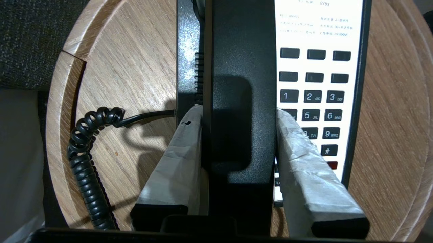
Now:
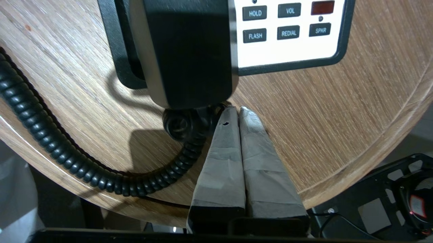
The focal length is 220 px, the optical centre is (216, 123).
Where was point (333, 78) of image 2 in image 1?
hidden
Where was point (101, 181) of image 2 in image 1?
out of view
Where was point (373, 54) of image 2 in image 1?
[368, 185]
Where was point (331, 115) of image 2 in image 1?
hidden
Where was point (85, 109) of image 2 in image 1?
hidden
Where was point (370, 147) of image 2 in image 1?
out of view
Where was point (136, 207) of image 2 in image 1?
out of view
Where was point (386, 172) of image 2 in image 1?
out of view
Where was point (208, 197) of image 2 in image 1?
on the gripper
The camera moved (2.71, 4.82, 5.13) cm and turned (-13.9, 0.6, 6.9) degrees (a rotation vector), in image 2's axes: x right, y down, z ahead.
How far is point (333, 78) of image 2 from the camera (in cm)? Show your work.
In image 1: hidden, so can't triangulate
Estimated depth ~ 18.2 cm
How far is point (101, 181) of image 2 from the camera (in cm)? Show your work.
In image 1: out of view, so can't triangulate
Estimated depth ~ 16.2 cm
